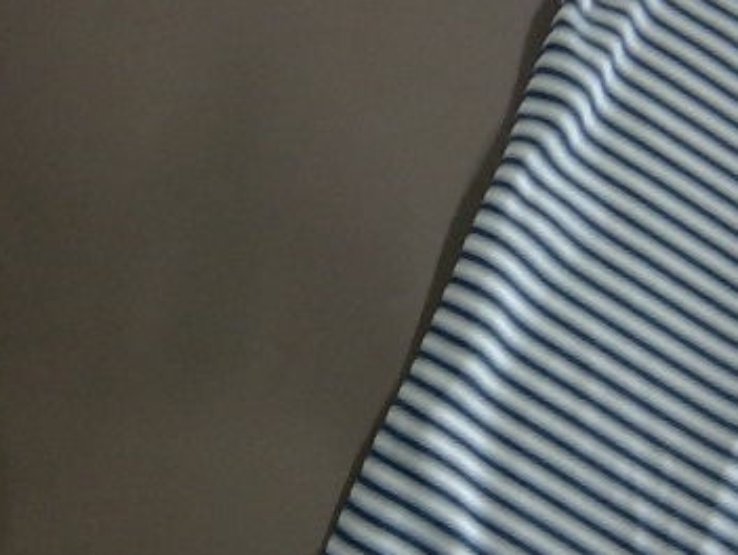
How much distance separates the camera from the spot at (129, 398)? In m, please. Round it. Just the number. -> 0.21
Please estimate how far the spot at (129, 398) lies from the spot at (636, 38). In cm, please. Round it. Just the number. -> 15
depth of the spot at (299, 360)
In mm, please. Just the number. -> 216
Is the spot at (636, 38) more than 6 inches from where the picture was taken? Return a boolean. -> True
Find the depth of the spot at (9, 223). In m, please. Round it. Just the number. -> 0.20
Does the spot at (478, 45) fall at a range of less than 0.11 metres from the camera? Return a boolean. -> False
